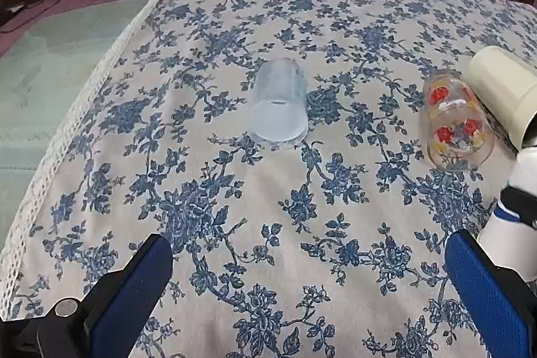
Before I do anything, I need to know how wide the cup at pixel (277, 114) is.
5.0 cm
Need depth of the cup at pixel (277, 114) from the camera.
31.6 cm.
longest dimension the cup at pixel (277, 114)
Approximately 8.7 cm.
